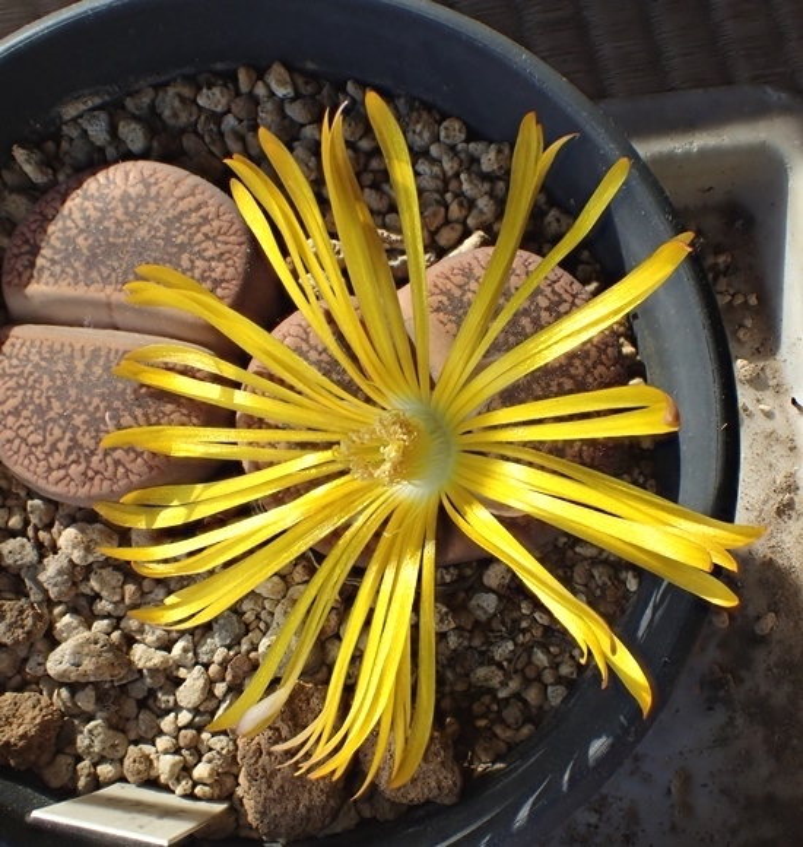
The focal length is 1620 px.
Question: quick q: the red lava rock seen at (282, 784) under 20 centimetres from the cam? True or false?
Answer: True

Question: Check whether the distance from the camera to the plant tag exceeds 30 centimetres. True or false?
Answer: False

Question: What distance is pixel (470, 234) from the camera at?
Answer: Roughly 15.4 centimetres.

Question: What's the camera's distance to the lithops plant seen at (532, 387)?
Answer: Around 13.8 centimetres.

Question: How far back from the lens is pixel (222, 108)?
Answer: Looks like 15.3 centimetres.

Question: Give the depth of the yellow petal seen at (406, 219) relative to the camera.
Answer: The yellow petal seen at (406, 219) sits about 13.1 centimetres away.

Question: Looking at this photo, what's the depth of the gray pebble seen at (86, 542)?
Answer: 15.0 centimetres or so.

